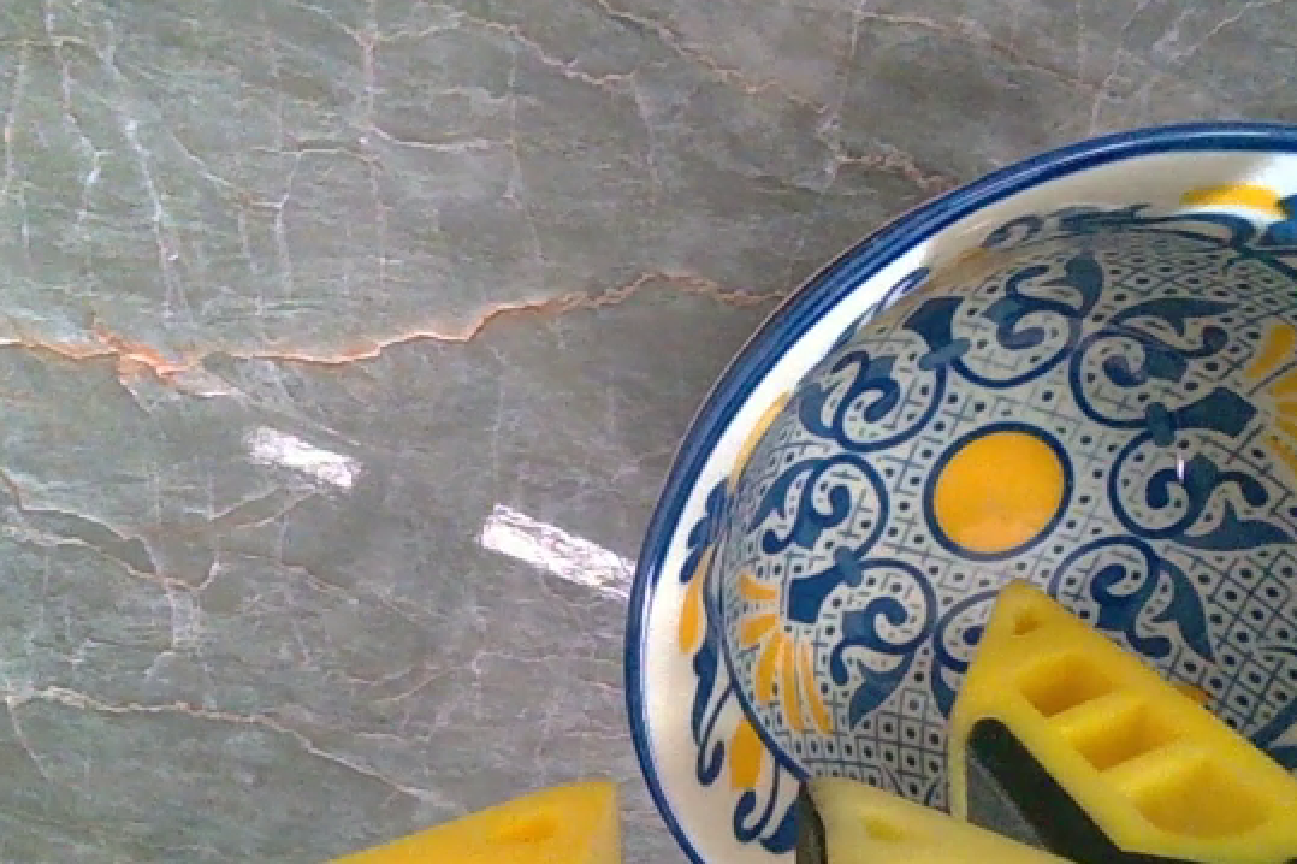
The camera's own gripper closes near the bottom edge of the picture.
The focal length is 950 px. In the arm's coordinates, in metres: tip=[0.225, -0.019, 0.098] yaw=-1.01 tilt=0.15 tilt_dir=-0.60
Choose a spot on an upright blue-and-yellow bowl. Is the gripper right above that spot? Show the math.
Upright blue-and-yellow bowl: pixel (999, 489)
Going straight down, the gripper lands at: (632, 485)
Error right in the image: about 0.059 m
Error up in the image: about 0.005 m
Image right, in the arm's axes = (cos(yaw), sin(yaw)) = (cos(-1.01), sin(-1.01)) = (0.532, -0.847)
Image up, in the arm's axes = (-sin(yaw), cos(yaw)) = (0.847, 0.532)
Move = error right * image right + error up * image up = 0.059 * (0.532, -0.847) + 0.005 * (0.847, 0.532) = (0.036, -0.047) m
Target = tip + move = (0.225, -0.019) + (0.036, -0.047) = (0.261, -0.066) m
Length of the move = sqrt(0.036^2 + (-0.047)^2) = 0.059 m
Lined up (within 0.02 m)? 0.059 >= 0.02, so no
